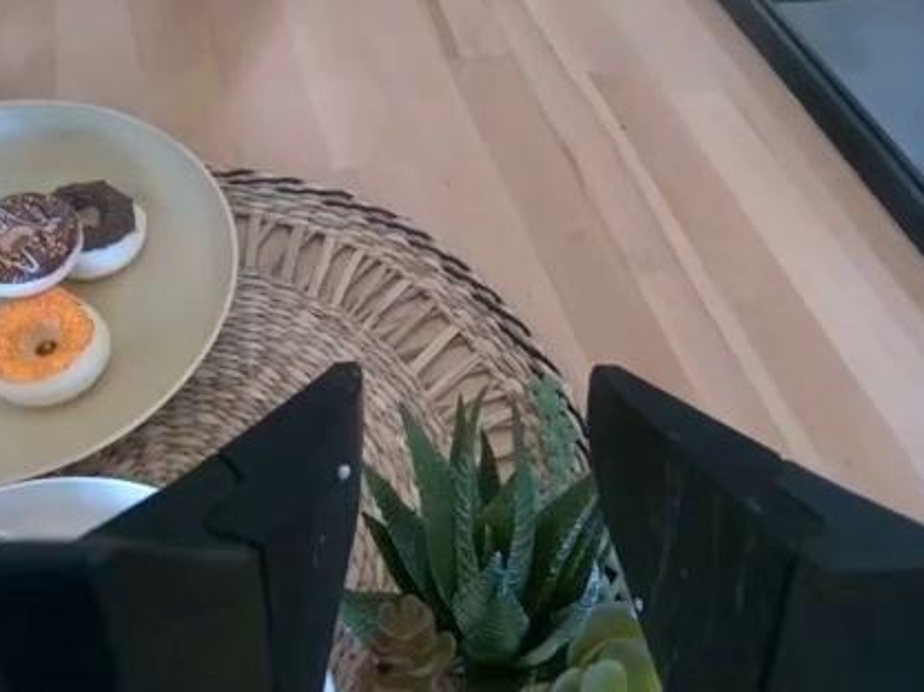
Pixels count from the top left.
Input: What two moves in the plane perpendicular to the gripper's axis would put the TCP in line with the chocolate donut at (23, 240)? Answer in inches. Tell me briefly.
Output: Shift 6.9 inches left and 1.2 inches down.
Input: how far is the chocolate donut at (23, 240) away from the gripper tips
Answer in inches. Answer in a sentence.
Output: The gap from the gripper tips to the chocolate donut at (23, 240) is around 10.3 inches.
